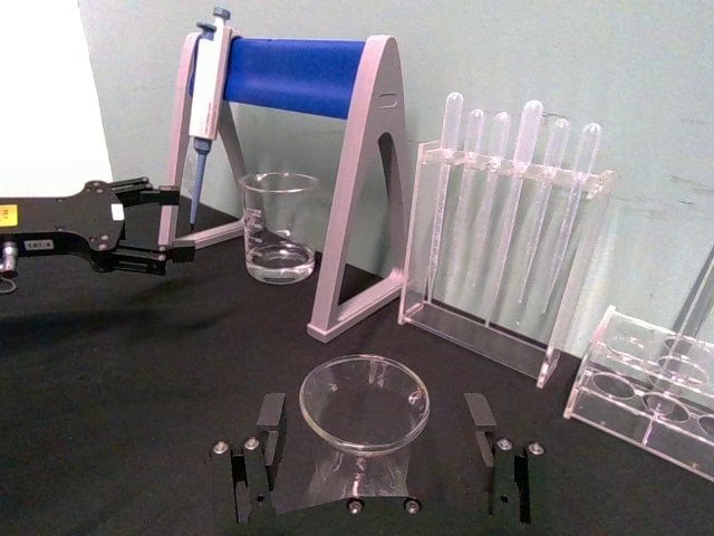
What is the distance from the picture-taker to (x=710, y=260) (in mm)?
340

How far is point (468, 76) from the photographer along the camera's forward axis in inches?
16.45

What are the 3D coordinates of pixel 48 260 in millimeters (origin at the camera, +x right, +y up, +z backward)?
(-389, 10, -554)

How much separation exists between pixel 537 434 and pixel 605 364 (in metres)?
0.113

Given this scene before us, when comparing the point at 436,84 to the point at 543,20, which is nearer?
the point at 543,20

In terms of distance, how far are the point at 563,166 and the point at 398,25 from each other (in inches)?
9.08

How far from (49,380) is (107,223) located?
14.1 centimetres

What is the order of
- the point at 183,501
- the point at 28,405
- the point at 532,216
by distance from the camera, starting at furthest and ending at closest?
the point at 532,216 → the point at 28,405 → the point at 183,501

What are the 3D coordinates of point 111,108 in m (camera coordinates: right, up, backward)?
(-0.517, 0.339, -0.925)

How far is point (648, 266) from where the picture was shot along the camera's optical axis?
1.211 feet

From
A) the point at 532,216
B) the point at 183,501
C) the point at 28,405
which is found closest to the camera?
the point at 183,501

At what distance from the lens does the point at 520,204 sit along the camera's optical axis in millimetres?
414

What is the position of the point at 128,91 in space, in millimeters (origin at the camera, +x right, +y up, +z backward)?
(-441, 347, -852)

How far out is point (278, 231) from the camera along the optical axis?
51.0 cm

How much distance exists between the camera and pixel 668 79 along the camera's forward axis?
1.054 feet

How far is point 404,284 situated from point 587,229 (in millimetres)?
177

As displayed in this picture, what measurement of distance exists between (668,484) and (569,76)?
0.317 metres

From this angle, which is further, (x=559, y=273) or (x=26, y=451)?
(x=559, y=273)

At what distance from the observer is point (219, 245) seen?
0.629 meters

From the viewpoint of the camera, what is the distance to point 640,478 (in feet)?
0.996

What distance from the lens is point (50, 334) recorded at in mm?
418

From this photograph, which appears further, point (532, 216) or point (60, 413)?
point (532, 216)

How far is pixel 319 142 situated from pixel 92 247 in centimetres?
32.4
